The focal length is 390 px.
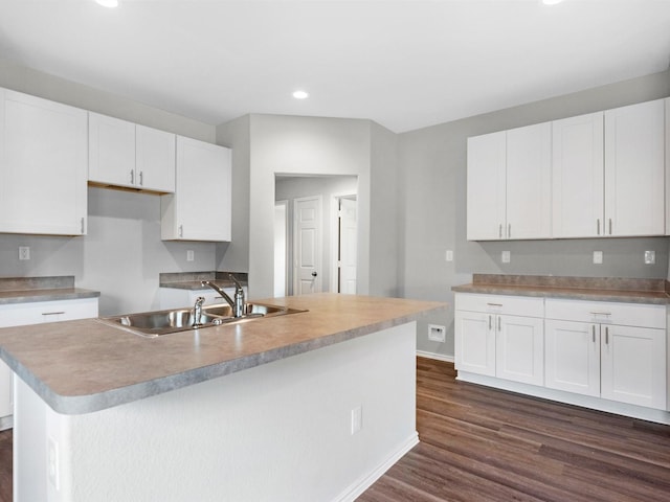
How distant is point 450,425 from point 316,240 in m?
3.62

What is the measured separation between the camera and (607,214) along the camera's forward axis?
3074 mm

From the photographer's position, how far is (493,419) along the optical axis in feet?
9.05

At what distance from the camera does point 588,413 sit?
2.89m

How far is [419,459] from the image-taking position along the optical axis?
87.4 inches

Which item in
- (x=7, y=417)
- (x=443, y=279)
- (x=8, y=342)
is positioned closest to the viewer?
(x=8, y=342)

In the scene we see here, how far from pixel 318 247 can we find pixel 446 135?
8.08ft

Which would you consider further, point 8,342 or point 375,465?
point 375,465

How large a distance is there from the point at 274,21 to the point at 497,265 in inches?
116

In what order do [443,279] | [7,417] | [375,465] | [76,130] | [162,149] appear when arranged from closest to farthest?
[375,465], [7,417], [76,130], [162,149], [443,279]

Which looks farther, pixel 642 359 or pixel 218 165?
pixel 218 165

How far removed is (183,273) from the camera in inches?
163

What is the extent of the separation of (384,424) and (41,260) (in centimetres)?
296

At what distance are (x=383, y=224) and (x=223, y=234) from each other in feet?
5.79

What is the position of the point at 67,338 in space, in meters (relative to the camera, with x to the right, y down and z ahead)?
(-0.90, 0.29, 1.30)

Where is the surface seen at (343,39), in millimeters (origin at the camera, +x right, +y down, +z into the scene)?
(60, -1434, 2619)

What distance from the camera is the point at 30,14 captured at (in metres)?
2.36

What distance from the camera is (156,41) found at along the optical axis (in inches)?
104

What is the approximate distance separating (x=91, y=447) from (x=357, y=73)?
9.83ft

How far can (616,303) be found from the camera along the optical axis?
2.83 metres

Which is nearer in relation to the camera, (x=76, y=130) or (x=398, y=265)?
(x=76, y=130)

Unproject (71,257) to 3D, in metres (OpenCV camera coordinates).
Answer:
(-2.25, 0.06, 3.31)

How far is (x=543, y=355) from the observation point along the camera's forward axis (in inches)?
122
